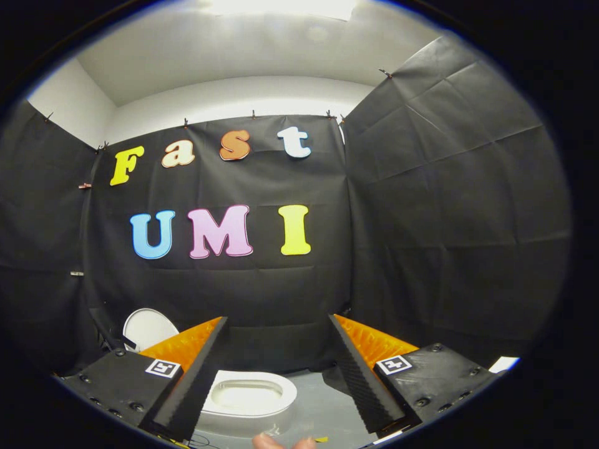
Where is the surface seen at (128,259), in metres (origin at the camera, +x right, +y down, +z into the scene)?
(-1.027, 0.231, 0.901)

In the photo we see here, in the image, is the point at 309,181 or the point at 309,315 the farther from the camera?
the point at 309,181

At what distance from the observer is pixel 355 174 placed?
1155 millimetres

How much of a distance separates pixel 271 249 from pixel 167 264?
0.603 m

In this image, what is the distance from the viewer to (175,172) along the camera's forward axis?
108.4cm

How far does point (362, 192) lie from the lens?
1.100 metres

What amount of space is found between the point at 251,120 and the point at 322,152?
0.583 metres

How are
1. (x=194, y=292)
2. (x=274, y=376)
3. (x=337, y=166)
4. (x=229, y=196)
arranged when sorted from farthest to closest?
(x=337, y=166) > (x=229, y=196) > (x=194, y=292) > (x=274, y=376)

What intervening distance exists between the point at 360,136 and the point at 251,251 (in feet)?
3.275

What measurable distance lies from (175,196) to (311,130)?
40.16 inches

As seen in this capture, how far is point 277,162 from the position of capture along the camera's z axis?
1192 mm

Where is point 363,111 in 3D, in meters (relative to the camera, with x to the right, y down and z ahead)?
(0.417, -0.804, 1.052)

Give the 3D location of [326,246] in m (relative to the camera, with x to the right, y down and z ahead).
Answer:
(0.151, 0.138, 1.114)

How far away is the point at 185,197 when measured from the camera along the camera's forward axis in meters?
1.056

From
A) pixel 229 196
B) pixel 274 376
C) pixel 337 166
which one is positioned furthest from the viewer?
pixel 337 166

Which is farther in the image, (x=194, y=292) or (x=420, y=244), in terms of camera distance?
(x=194, y=292)

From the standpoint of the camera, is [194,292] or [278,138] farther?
[278,138]

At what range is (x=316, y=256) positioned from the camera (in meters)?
1.091

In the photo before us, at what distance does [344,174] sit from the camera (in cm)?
122.7

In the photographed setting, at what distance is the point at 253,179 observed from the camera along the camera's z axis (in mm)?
1152

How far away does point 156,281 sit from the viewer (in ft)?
2.991

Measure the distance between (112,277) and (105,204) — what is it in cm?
58.0

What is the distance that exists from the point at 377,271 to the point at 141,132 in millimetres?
2064
